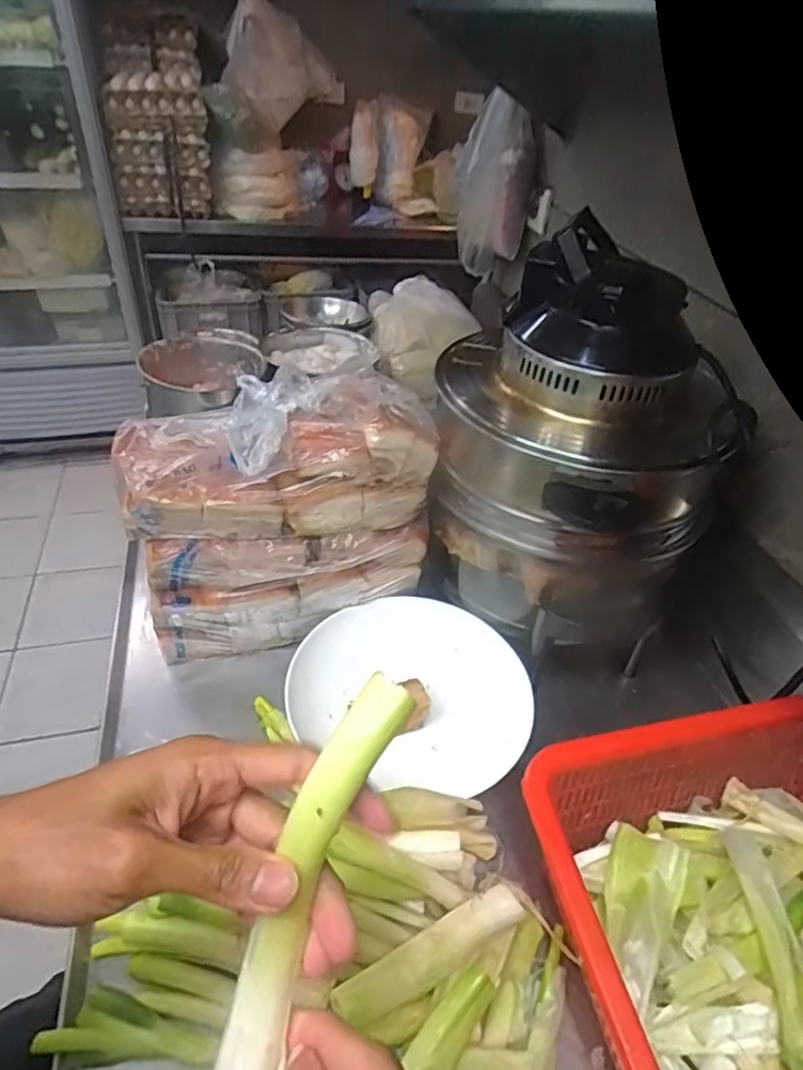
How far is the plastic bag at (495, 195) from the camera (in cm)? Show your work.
Endpoints: (508, 94), (478, 277)
Actual size ≈ 34.4 cm
Apparent size = √((508 - 478)² + (277 - 94)²) = 185 px
Focal length ≈ 620 px
Distance = focal length × actual size / apparent size = 620 × 34.4 / 185 = 115.3 cm
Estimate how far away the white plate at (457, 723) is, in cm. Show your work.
Endpoints: (284, 699), (534, 699)
Actual size ≈ 27.1 cm
Apparent size = 534 - 284 = 250 px
Distance = focal length × actual size / apparent size = 620 × 27.1 / 250 = 67.2 cm
